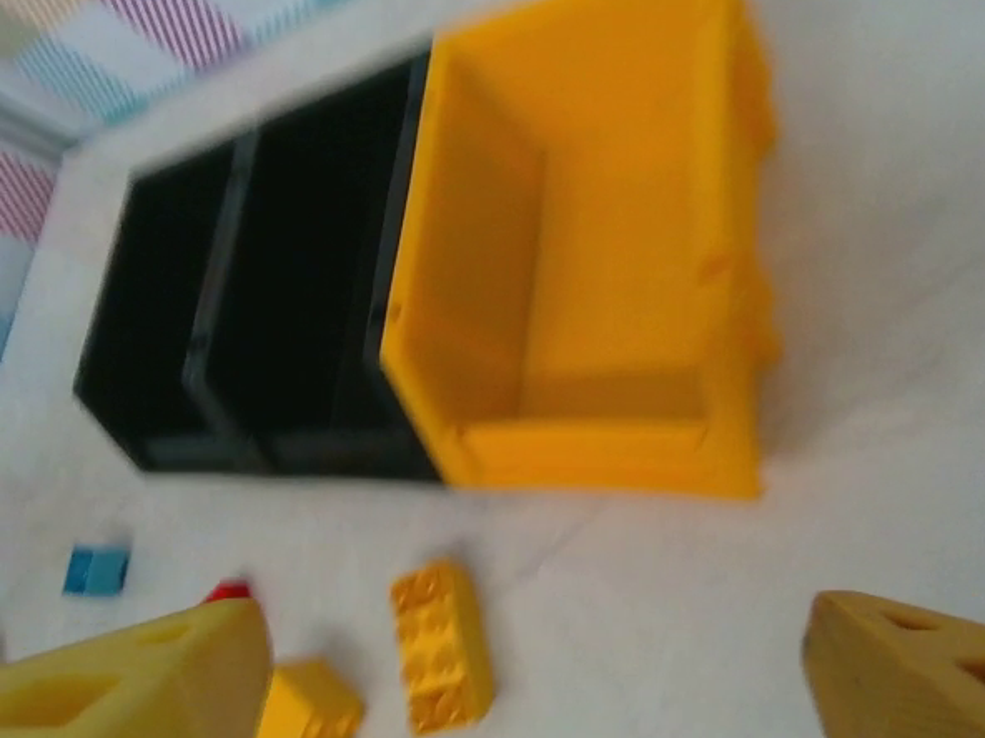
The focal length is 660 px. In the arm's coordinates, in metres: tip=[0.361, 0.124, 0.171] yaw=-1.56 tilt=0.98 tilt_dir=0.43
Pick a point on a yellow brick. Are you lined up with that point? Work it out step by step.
Yellow brick: at (441, 645)
Going straight down, the gripper lands at: (775, 649)
Error right in the picture ≈ -0.123 m
Error up in the picture ≈ 0.003 m
Picture right, in the arm's axes = (cos(yaw), sin(yaw)) = (cos(-1.56), sin(-1.56)) = (0.011, -1.000)
Picture up, in the arm's axes = (-sin(yaw), cos(yaw)) = (1.000, 0.011)
Move = error right × picture right + error up × picture up = -0.123 × (0.011, -1.000) + 0.003 × (1.000, 0.011) = (0.002, 0.123) m
New position = tip + move = (0.361, 0.124) + (0.002, 0.123) = (0.363, 0.247) m
Distance to move = √(0.002² + 0.123²) = 0.123 m
Lined up (within 0.02 m)? 0.123 ≥ 0.02, so no
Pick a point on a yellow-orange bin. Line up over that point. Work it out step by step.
Yellow-orange bin: at (583, 268)
Going straight down, the gripper lands at: (775, 649)
Error right in the picture ≈ -0.055 m
Error up in the picture ≈ 0.157 m
Picture right, in the arm's axes = (cos(yaw), sin(yaw)) = (cos(-1.56), sin(-1.56)) = (0.011, -1.000)
Picture up, in the arm's axes = (-sin(yaw), cos(yaw)) = (1.000, 0.011)
Move = error right × picture right + error up × picture up = -0.055 × (0.011, -1.000) + 0.157 × (1.000, 0.011) = (0.156, 0.057) m
New position = tip + move = (0.361, 0.124) + (0.156, 0.057) = (0.517, 0.181) m
Distance to move = √(0.156² + 0.057²) = 0.166 m
Lined up already (within 0.02 m)? 0.166 ≥ 0.02, so no
